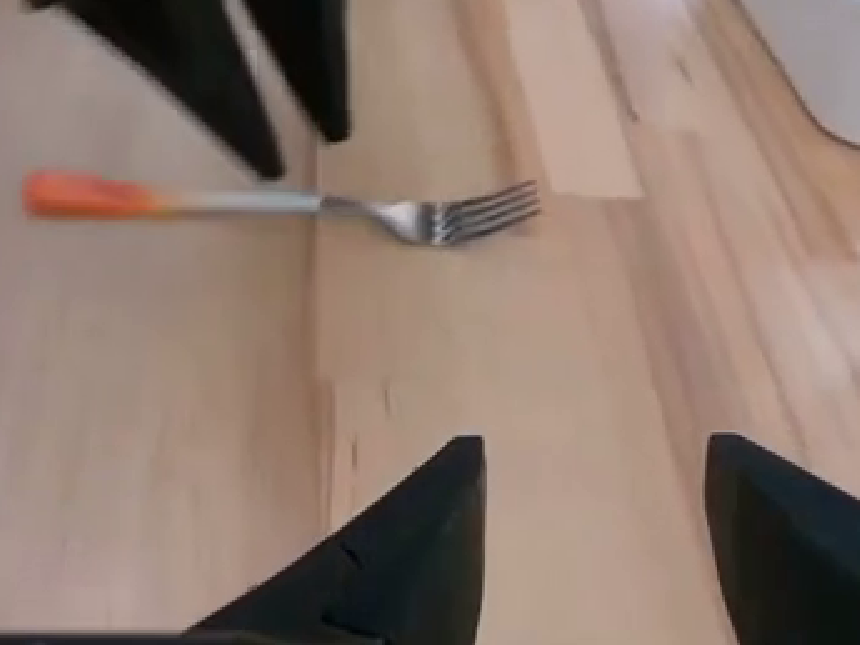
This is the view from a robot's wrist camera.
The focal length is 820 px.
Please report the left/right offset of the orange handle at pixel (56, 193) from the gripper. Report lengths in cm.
16.8 centimetres left
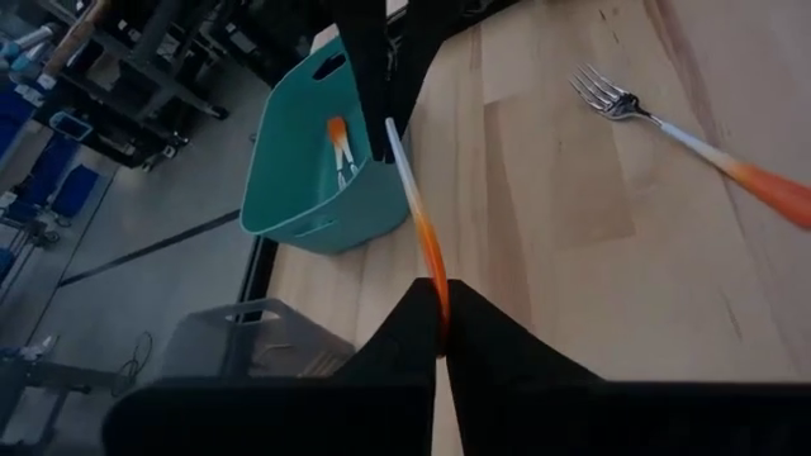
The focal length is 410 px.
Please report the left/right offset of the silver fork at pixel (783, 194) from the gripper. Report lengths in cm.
17.4 centimetres right
